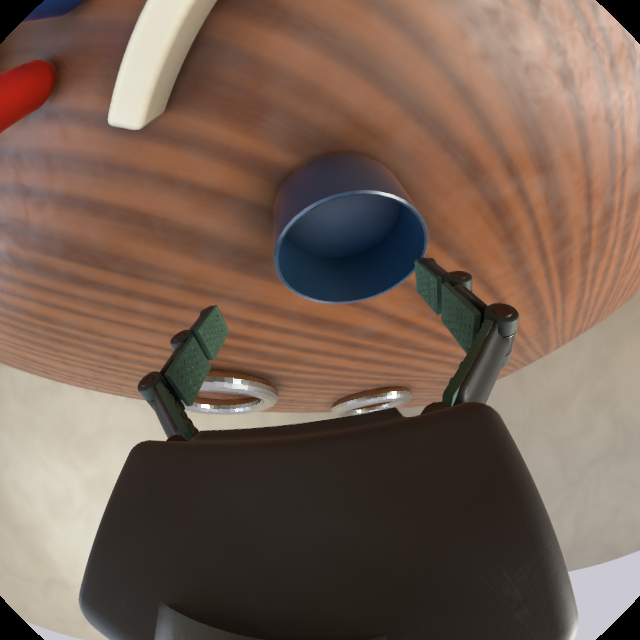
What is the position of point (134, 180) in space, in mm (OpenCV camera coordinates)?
(-143, -107, 138)

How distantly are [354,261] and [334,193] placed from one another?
115 mm

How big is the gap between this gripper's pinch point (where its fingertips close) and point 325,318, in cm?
18.6

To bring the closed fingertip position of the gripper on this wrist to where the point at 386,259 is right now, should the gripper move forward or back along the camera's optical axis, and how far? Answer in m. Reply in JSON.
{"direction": "forward", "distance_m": 0.047}

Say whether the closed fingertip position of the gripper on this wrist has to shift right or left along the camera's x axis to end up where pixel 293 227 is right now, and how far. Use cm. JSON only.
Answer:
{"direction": "left", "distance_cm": 1.9}

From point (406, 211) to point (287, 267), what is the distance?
105 millimetres

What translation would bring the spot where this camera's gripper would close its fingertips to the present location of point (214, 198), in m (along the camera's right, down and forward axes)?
(-0.080, -0.080, 0.003)

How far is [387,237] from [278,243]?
0.117 metres

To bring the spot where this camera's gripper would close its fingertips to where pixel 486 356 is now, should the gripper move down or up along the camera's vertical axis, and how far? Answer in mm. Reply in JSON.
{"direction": "down", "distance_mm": 28}

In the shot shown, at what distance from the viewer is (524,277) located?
32.1 centimetres

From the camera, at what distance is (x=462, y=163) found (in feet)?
0.533

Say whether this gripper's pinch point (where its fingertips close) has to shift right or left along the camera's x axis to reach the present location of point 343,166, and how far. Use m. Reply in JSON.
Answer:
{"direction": "right", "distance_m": 0.018}

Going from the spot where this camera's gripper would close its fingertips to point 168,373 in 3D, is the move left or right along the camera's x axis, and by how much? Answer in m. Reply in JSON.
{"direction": "left", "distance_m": 0.072}

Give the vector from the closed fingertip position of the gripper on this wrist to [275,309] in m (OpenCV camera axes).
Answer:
(-0.053, 0.002, 0.150)

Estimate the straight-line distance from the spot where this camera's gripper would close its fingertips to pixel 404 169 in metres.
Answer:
0.125

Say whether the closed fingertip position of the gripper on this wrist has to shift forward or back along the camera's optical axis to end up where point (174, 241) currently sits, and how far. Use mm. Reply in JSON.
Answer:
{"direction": "forward", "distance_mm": 30}

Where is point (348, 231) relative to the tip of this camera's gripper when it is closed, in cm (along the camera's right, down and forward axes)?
(2.9, -6.4, 4.8)

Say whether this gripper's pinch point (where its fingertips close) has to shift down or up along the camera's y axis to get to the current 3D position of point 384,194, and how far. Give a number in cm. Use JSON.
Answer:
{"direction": "up", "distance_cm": 5.4}

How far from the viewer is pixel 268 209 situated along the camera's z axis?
192 mm

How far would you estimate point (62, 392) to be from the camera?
1344mm
